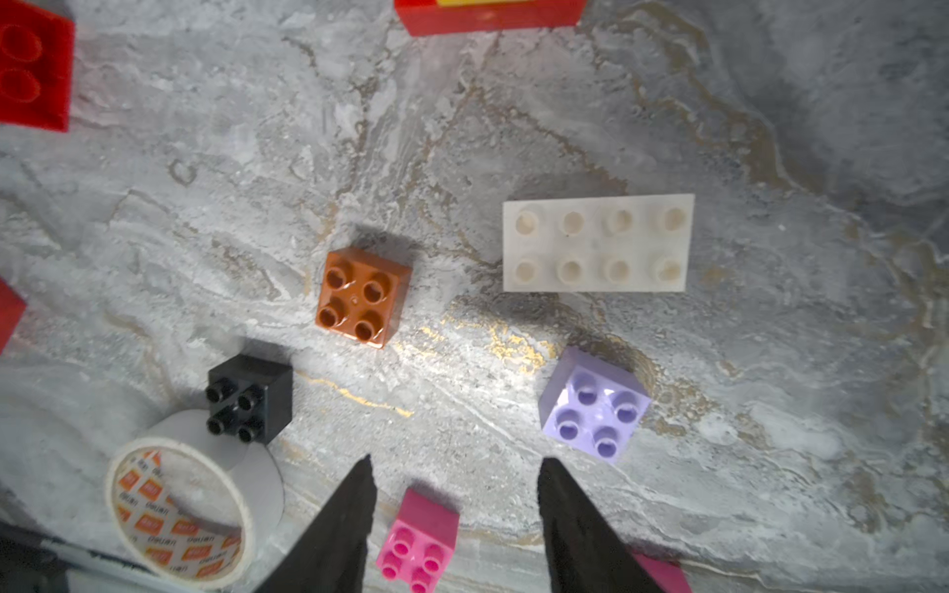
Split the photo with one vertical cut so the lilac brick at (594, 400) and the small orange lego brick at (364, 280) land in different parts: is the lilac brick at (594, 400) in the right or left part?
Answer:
right
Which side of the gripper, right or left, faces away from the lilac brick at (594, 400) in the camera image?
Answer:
left
